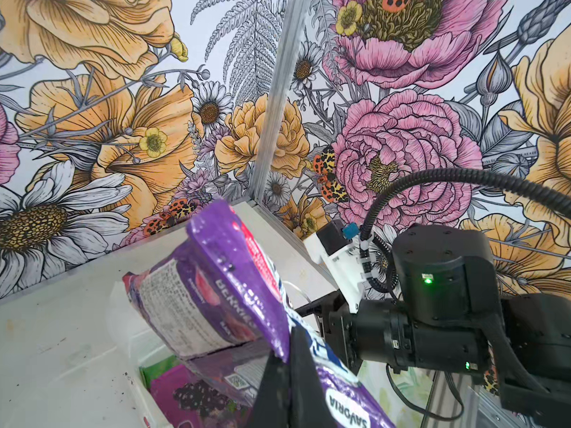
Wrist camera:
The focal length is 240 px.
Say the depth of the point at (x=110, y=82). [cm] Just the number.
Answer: 40.9
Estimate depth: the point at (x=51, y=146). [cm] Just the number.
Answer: 40.4
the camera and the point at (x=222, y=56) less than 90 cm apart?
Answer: Yes
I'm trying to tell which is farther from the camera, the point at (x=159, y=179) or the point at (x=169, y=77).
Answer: point at (x=159, y=179)
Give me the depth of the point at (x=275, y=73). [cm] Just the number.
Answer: 65.3
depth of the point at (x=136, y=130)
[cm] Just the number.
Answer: 48.4
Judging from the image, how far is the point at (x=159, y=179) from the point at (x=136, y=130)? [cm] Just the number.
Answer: 13.1
